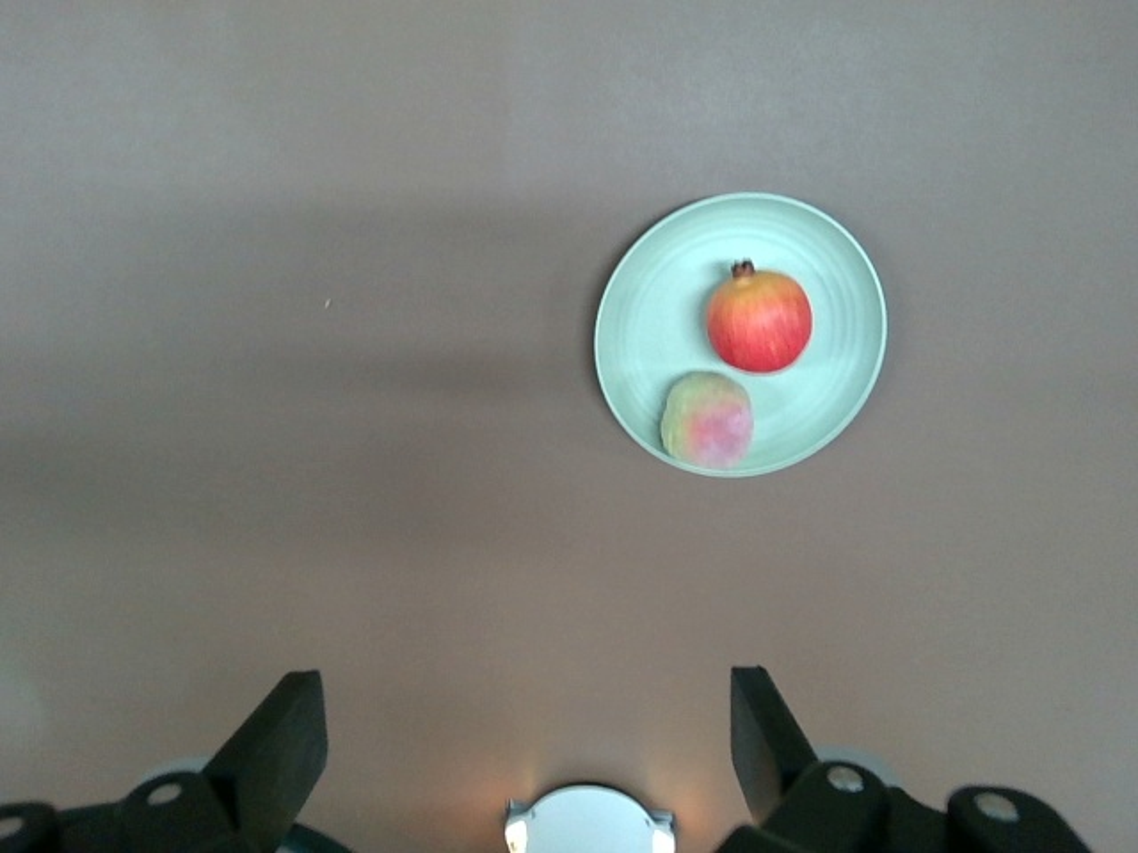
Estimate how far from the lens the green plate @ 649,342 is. 55.6cm from the camera.
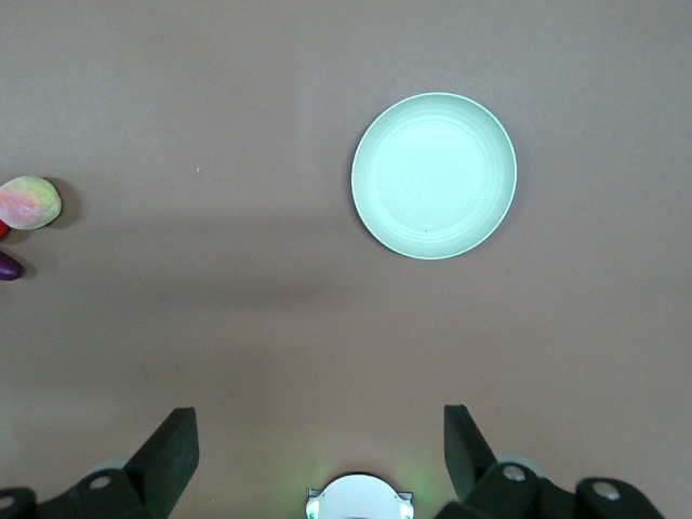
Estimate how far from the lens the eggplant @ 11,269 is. 63.2cm from the camera.
